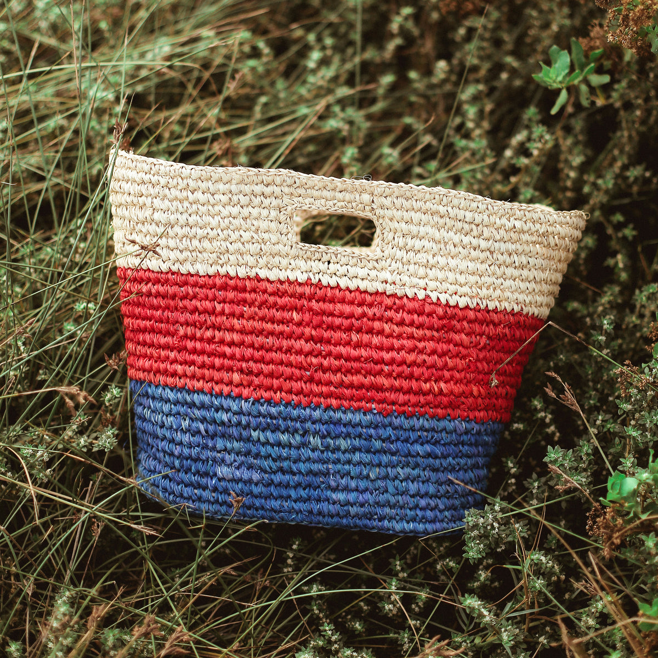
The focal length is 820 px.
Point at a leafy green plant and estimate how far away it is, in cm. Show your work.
Pixel: (570, 76)
Edges: (537, 81), (606, 73)
Size in the image = √((606 − 537)² + (81 − 73)²) = 69 px
Physical size ≈ 7.3 cm
Distance = focal length × physical size ÷ size in the image = 820 × 7.3 ÷ 69 = 86.8 cm
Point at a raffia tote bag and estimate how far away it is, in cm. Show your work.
Pixel: (324, 342)
Edges: (124, 322), (528, 352)
Size in the image = √((528 − 124)² + (352 − 322)²) = 405 px
Physical size ≈ 37.3 cm
Distance = focal length × physical size ÷ size in the image = 820 × 37.3 ÷ 405 = 75.5 cm
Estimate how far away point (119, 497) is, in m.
0.815
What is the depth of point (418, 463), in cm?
76.0
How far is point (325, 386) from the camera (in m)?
0.749
